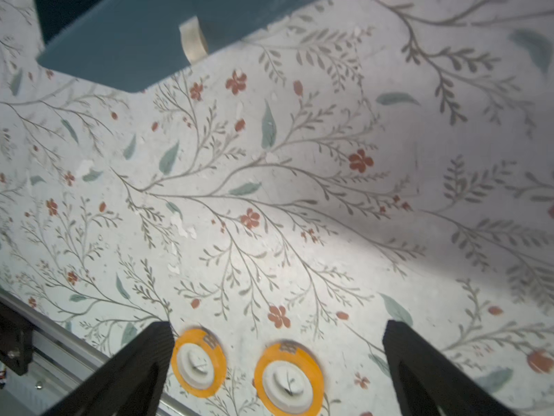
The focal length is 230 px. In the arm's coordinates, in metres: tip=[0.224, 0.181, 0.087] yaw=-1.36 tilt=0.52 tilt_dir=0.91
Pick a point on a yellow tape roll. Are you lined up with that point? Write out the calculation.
Yellow tape roll: pixel (196, 338)
Going straight down, the gripper lands at: (316, 270)
Error right in the image: about -0.103 m
Error up in the image: about -0.068 m
Image right, in the arm's axes = (cos(yaw), sin(yaw)) = (cos(-1.36), sin(-1.36)) = (0.209, -0.978)
Image up, in the arm's axes = (-sin(yaw), cos(yaw)) = (0.978, 0.209)
Move = error right * image right + error up * image up = -0.103 * (0.209, -0.978) + (-0.068) * (0.978, 0.209) = (-0.088, 0.087) m
Target = tip + move = (0.224, 0.181) + (-0.088, 0.087) = (0.136, 0.268) m
Distance to move = sqrt((-0.088)^2 + 0.087^2) = 0.124 m
Lined up (within 0.02 m)? 0.124 >= 0.02, so no
